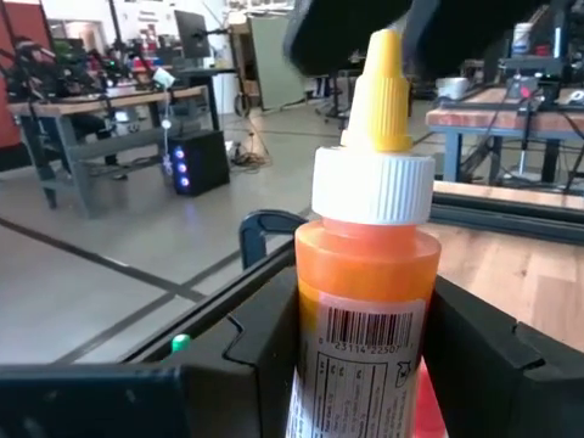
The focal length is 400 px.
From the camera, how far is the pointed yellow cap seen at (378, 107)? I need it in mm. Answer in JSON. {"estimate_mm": 82}
